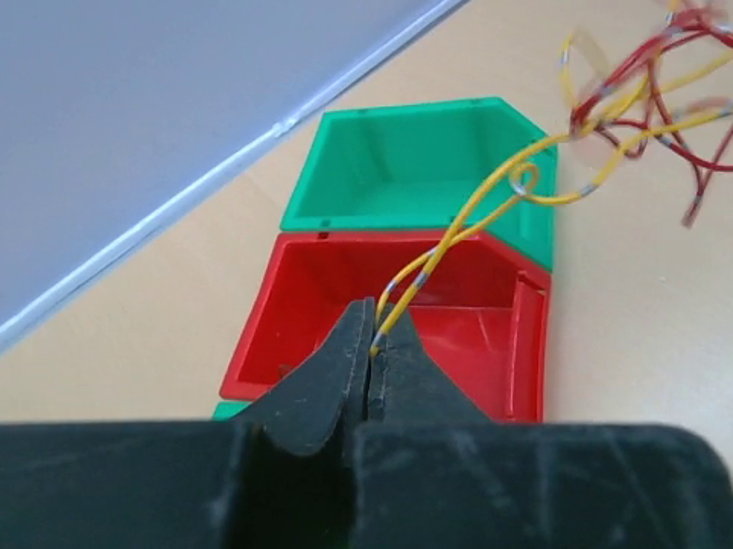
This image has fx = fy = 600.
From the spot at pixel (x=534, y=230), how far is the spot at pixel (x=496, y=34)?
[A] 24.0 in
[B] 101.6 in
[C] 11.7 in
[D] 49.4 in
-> C
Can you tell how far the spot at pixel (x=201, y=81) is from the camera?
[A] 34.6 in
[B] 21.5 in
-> B
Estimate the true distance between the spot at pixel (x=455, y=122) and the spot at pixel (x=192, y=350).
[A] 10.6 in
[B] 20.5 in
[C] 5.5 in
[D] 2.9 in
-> A
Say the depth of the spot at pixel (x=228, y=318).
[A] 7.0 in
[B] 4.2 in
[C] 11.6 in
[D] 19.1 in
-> D
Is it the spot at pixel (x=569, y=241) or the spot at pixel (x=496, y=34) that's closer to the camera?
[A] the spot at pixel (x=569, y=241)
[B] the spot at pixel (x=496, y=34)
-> A
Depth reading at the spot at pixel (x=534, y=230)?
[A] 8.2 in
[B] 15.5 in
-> B
